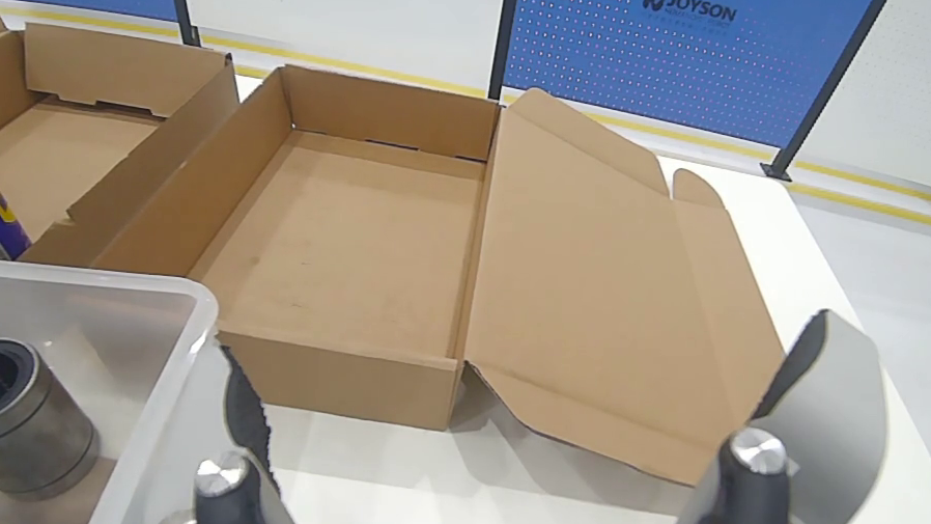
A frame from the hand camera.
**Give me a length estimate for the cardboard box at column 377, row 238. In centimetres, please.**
I make the cardboard box at column 377, row 238 about 48.2 cm.

